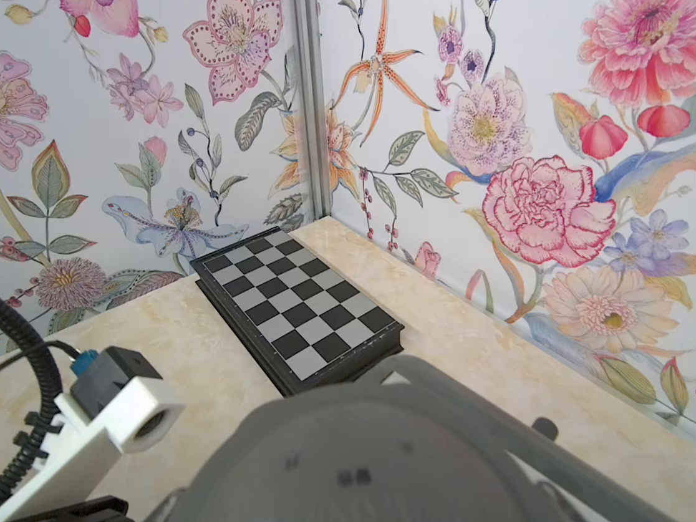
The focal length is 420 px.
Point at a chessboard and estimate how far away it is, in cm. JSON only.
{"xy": [308, 325], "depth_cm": 53.9}
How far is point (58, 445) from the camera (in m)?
0.210
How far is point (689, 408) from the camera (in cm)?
44.7
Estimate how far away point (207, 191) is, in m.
0.710
